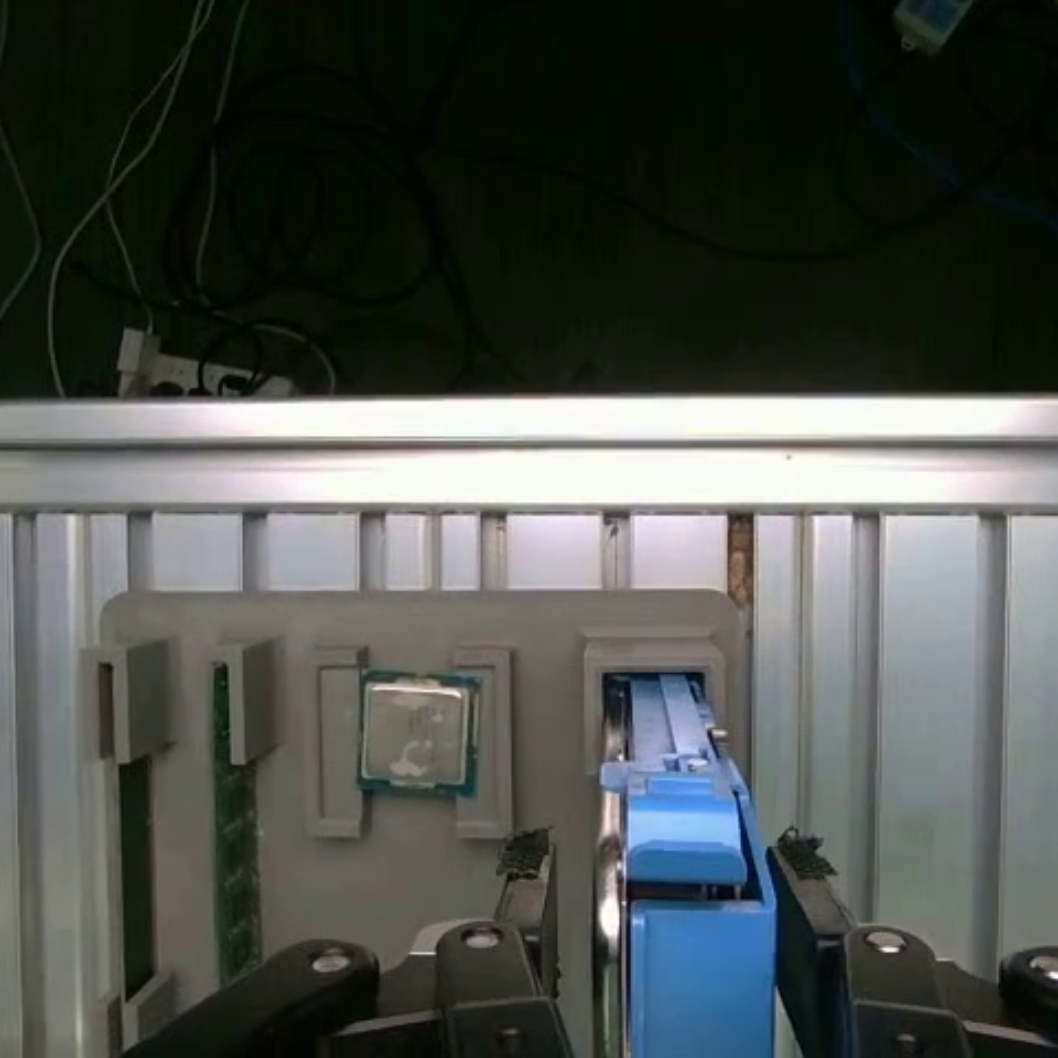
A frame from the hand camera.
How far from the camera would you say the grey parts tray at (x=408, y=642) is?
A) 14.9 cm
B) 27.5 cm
B)

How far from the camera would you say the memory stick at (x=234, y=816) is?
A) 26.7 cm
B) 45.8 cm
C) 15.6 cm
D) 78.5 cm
A)

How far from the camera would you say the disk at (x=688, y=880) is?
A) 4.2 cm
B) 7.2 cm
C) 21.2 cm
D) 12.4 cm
D)

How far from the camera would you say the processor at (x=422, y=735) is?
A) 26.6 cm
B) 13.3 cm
A)

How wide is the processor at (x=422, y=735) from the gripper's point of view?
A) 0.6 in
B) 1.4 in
B)

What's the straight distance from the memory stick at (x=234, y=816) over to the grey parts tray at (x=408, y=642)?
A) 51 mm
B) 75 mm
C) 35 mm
B)

